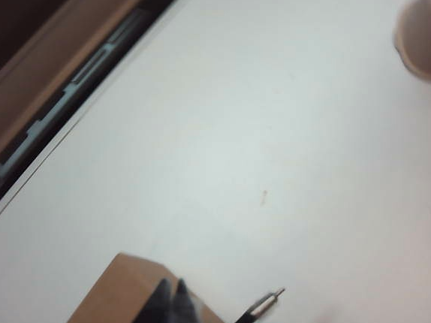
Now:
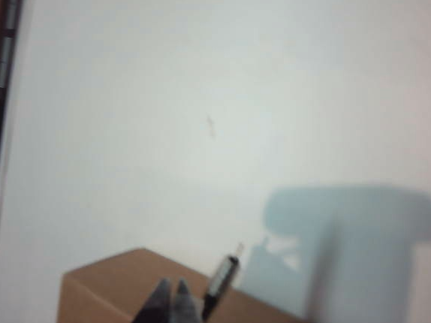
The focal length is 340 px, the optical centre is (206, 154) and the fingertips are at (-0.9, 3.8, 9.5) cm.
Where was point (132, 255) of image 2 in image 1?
[155, 265]
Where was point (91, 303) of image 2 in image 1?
[136, 284]
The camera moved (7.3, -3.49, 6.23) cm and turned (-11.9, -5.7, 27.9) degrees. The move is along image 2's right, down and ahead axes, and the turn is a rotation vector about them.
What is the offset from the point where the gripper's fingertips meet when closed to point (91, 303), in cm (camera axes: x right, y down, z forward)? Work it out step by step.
Same point in image 1: (136, 284)
Lens distortion: small
Corrected for the turn = (136, 284) rotated by (11.9, 5.7, -27.9) degrees = (220, 218)
Parallax in x = 220 − 91 = 129 px
Pixels from centre = 220 − 206 = 14 px
Depth = (focal length × move right − pixels from centre × move ahead) ÷ parallax = (340 × 7.3 − 14 × 6.23) ÷ 129 = (2482 − 87.22) ÷ 129 = 2394.78 ÷ 129 = 18.6 cm
Right of the camera = (x − centre x) × depth ÷ focal length = (91 − 206) × 18.6 ÷ 340 = -6.3 cm
Down from the camera = (y − centre y) × depth ÷ focal length = (303 − 154) × 18.6 ÷ 340 = 8.2 cm
From the fingertips = (right, down, depth) − fingertips = (-6.3, 8.2, 18.6) − (-0.9, 3.8, 9.5) = (-5.4, 4.4, 9.1) cm
Between the fingers? no
